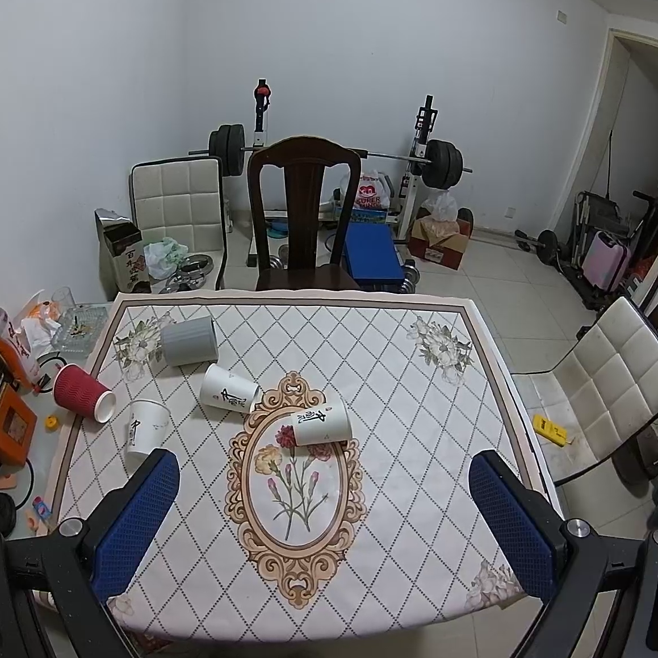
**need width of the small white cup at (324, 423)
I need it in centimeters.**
Close to 6.0 cm.

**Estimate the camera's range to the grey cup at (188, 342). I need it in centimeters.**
60.3 cm.

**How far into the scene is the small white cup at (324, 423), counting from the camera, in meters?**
0.529 m, roughly.

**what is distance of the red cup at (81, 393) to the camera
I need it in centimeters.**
Maybe 50.7 cm.

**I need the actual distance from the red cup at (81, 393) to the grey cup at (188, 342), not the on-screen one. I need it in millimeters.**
Estimated: 225 mm.

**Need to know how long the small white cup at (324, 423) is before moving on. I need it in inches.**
About 3.4 in, I think.

